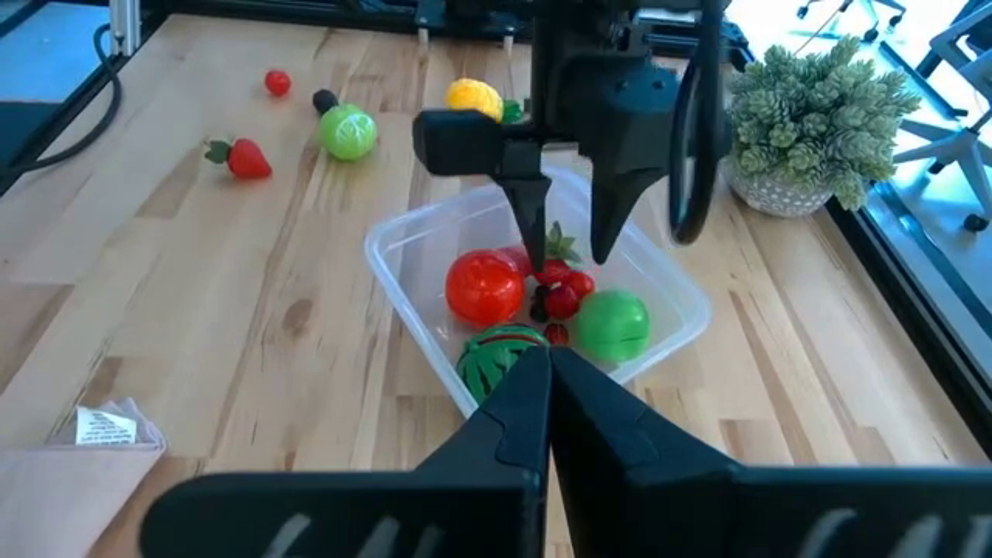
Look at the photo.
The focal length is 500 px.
Looking at the picture, what's the actual width of the green ball at <349, 132>? (Unit: metres) Number only.
Answer:
0.053
The red tomato at <484, 285> and the green ball at <349, 132>: which one is nearer to the camera?
Answer:
red tomato
Checking: how far is the red fruit at <276, 78> from my camera right now? (Unit: metres) Number only.
Answer:
0.548
Checking: how far is the green ball at <349, 132> from the red tomato at <484, 285>? (Unit: metres) Number only.
Answer:
0.233
